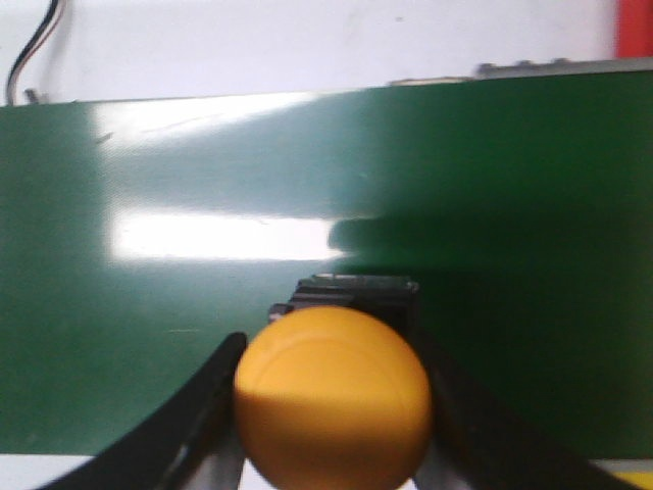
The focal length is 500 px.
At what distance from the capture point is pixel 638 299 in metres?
0.190

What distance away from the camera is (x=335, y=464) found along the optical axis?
0.081 meters

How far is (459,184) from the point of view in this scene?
0.197m

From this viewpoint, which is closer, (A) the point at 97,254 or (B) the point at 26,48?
(A) the point at 97,254

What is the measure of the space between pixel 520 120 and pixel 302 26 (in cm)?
13.9

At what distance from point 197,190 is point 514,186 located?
12.6 cm

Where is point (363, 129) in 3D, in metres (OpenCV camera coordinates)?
(0.016, -0.041, 0.201)

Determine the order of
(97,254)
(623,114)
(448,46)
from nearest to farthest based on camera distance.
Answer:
1. (623,114)
2. (97,254)
3. (448,46)

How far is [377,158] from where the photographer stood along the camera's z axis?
200 millimetres

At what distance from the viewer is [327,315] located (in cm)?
9.2

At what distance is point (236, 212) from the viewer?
0.206 metres

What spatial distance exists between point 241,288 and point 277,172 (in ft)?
0.163

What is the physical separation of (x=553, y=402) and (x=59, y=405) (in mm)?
200

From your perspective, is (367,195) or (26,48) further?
(26,48)

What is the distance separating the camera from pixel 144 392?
20.9 centimetres

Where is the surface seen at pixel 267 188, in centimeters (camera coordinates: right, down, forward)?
(-2.3, -1.8, 20.5)

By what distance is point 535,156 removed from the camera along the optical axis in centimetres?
19.4

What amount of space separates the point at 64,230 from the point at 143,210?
0.035 metres

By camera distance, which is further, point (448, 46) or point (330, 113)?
point (448, 46)

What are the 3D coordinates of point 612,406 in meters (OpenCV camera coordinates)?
(0.109, 0.065, 0.191)

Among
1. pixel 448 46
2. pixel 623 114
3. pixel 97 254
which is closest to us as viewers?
pixel 623 114

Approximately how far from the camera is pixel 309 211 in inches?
7.99

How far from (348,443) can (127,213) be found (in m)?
0.161
